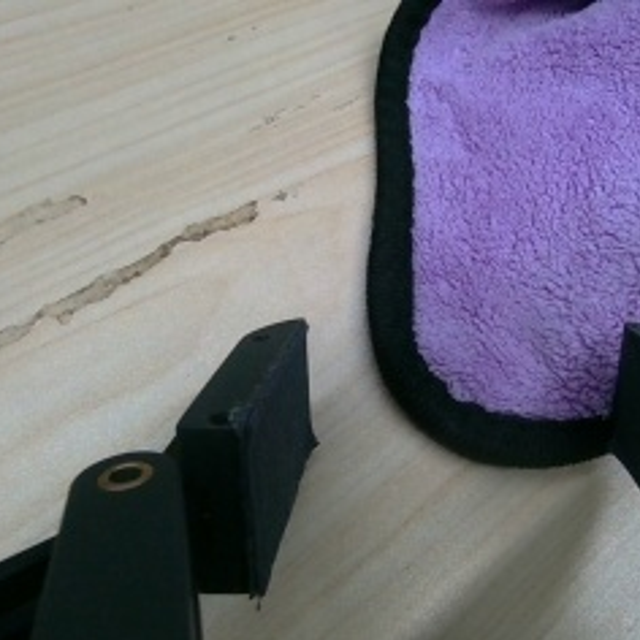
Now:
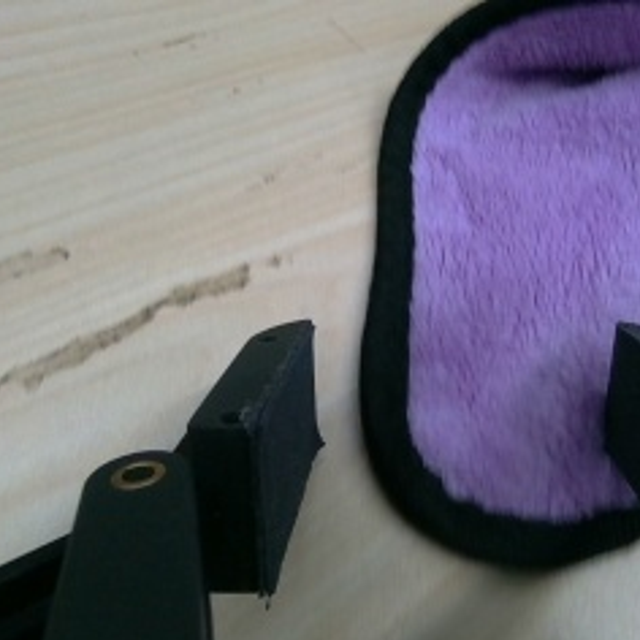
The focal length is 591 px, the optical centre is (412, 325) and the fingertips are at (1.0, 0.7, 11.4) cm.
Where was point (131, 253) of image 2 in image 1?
[144, 196]
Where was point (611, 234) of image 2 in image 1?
[605, 152]
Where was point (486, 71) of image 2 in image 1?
[478, 6]
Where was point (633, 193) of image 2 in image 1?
[625, 112]
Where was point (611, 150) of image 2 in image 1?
[602, 72]
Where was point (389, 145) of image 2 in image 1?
[384, 80]
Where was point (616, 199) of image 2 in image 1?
[609, 119]
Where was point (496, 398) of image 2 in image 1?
[498, 311]
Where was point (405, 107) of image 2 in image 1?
[399, 41]
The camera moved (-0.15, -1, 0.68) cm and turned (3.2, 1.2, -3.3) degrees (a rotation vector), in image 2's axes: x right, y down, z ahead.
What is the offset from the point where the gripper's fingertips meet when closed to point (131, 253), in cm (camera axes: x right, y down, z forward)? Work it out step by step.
Match in image 1: (144, 196)
Lens distortion: small
With the camera's turn undone = (144, 196) rotated by (-3.2, -1.2, 3.3) degrees = (139, 214)
Parallax in y = 214 − 253 = -39 px
Pixels from centre = 214 − 325 = -111 px
Depth = (focal length × move down − pixels from centre × move ahead) ÷ parallax = (591 × (-1) − (-111) × 0.68) ÷ (-39) = (-591 − (-75.48)) ÷ (-39) = -515.52 ÷ (-39) = 13.2 cm
Right of the camera = (x − centre x) × depth ÷ focal length = (131 − 412) × 13.2 ÷ 591 = -6.3 cm
Down from the camera = (y − centre y) × depth ÷ focal length = (253 − 325) × 13.2 ÷ 591 = -1.6 cm
Offset = (right, down, depth) − fingertips = (-6.3, -1.6, 13.2) − (1.0, 0.7, 11.4) = (-7.3, -2.3, 1.8) cm
Would closing now pinch that exact spot? no
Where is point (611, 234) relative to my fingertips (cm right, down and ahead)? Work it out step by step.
Match in image 1: (605, 152)
Lens distortion: small
With the camera's turn undone = (605, 152) rotated by (-3.2, -1.2, 3.3) degrees = (597, 199)
Parallax in y = 199 − 234 = -35 px
Pixels from centre = 199 − 325 = -126 px
Depth = (focal length × move down − pixels from centre × move ahead) ÷ parallax = (591 × (-1) − (-126) × 0.68) ÷ (-35) = (-591 − (-85.68)) ÷ (-35) = -505.32 ÷ (-35) = 14.4 cm
Right of the camera = (x − centre x) × depth ÷ focal length = (611 − 412) × 14.4 ÷ 591 = 4.8 cm
Down from the camera = (y − centre y) × depth ÷ focal length = (234 − 325) × 14.4 ÷ 591 = -2.2 cm
Offset = (right, down, depth) − fingertips = (4.8, -2.2, 14.4) − (1.0, 0.7, 11.4) = (3.8, -2.9, 3.0) cm
Would closing now pinch that exact spot? no
